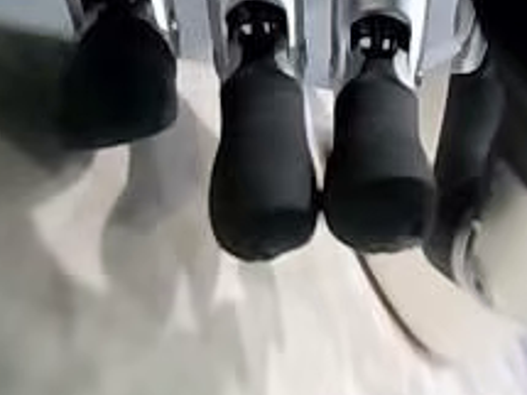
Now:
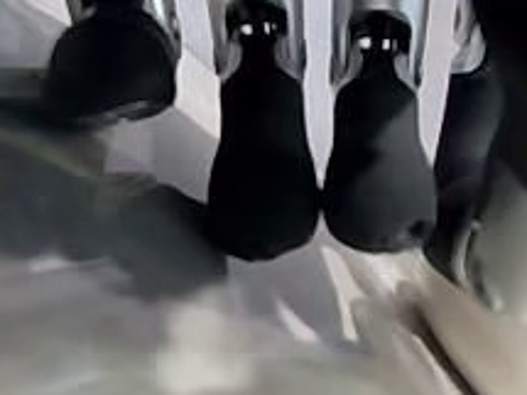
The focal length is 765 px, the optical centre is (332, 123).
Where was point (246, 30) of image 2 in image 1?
on the gripper
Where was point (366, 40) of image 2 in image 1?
on the gripper
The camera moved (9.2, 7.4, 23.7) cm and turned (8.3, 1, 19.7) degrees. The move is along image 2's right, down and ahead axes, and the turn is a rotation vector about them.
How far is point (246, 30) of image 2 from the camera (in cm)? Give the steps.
In image 1: it moves with the camera, so can't triangulate
Estimated depth ≈ 14.6 cm
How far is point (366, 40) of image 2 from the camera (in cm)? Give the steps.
In image 1: it moves with the camera, so can't triangulate
Estimated depth ≈ 14.1 cm
